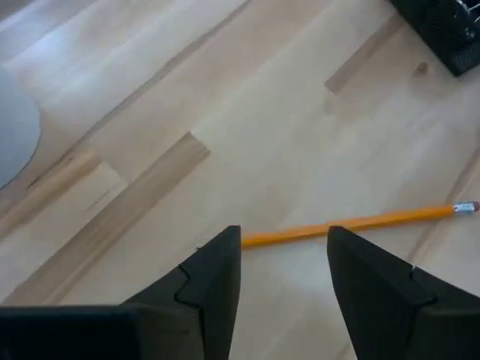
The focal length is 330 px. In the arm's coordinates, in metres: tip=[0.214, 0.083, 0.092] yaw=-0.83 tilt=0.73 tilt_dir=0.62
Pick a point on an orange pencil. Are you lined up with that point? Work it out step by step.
Orange pencil: at (261, 239)
Where the gripper would land if lowered vertically: (257, 273)
Error right in the image ~ 0.003 m
Error up in the image ~ 0.021 m
Image right, in the arm's axes = (cos(yaw), sin(yaw)) = (cos(-0.83), sin(-0.83)) = (0.675, -0.738)
Image up, in the arm's axes = (-sin(yaw), cos(yaw)) = (0.738, 0.675)
Move = error right * image right + error up * image up = 0.003 * (0.675, -0.738) + 0.021 * (0.738, 0.675) = (0.018, 0.012) m
New position = tip + move = (0.214, 0.083) + (0.018, 0.012) = (0.232, 0.095) m
Distance to move = sqrt(0.018**2 + 0.012**2) = 0.022 m
Lined up (within 0.02 m)? 0.022 >= 0.02, so no
